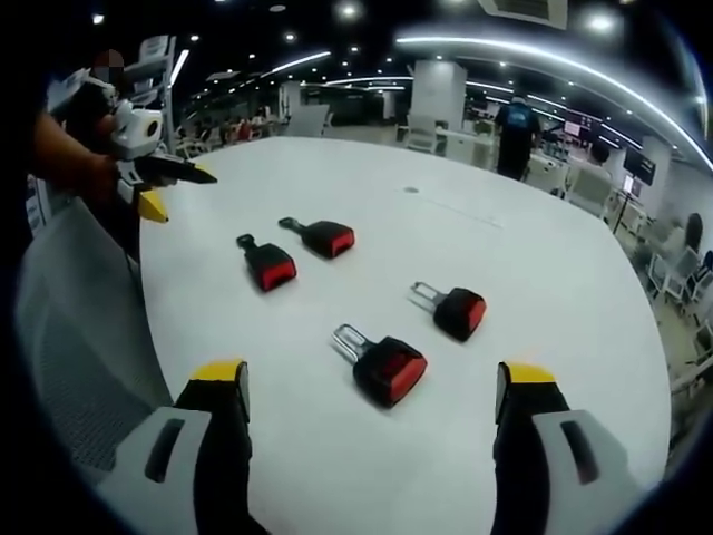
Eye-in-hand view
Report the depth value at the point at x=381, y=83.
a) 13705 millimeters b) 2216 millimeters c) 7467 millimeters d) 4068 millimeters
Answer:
d
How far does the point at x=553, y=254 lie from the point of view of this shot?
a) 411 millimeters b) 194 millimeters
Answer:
a
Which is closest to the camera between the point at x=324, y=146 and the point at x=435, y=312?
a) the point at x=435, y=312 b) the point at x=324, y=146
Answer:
a
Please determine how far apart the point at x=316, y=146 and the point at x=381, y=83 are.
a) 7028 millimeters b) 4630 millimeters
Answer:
b
